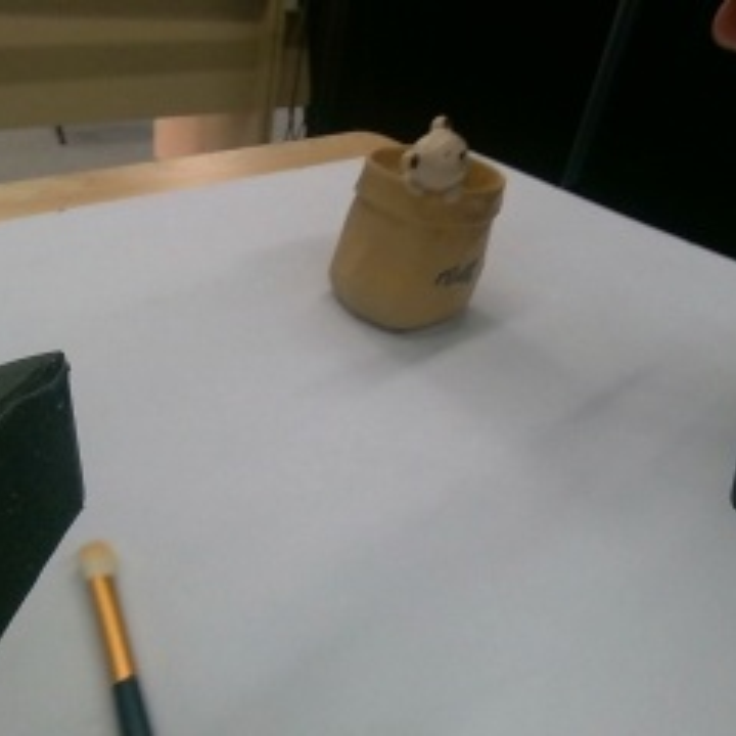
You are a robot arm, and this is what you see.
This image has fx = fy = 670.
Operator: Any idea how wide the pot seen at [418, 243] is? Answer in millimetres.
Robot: 73 mm
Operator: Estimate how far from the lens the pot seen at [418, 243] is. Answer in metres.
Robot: 0.319 m
